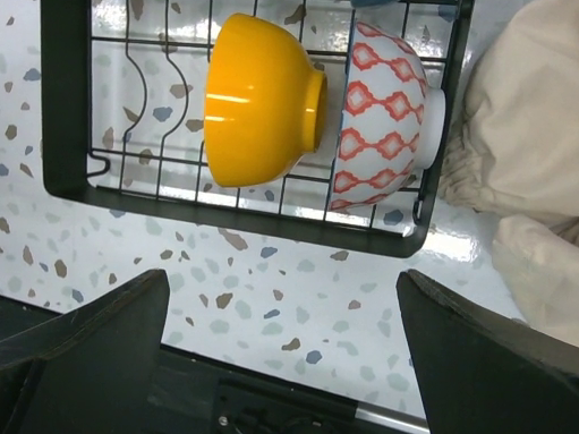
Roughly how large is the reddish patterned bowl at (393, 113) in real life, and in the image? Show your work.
Actual size: about 8.8 cm
Edges: (381, 199), (403, 40)
Apparent size = sqrt((403 - 381)^2 + (199 - 40)^2) = 161 px
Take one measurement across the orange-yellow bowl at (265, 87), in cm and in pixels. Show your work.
Actual size: about 9.5 cm
Edges: (261, 182), (270, 23)
Apparent size = sqrt((270 - 261)^2 + (182 - 23)^2) = 159 px
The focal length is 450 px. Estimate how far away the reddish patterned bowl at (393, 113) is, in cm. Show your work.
Depth = focal length * actual size / apparent size = 450 * 8.8 / 161 = 24.6 cm
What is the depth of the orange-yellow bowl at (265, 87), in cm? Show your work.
Depth = focal length * actual size / apparent size = 450 * 9.5 / 159 = 26.9 cm
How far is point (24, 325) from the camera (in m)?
0.474
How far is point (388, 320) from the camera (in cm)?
37.3
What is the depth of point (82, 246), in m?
0.435
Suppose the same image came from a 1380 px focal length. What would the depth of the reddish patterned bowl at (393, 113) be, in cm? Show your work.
Depth = focal length * actual size / apparent size = 1380 * 8.8 / 161 = 75.4 cm
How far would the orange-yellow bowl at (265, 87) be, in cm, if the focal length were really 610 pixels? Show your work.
Depth = focal length * actual size / apparent size = 610 * 9.5 / 159 = 36.4 cm
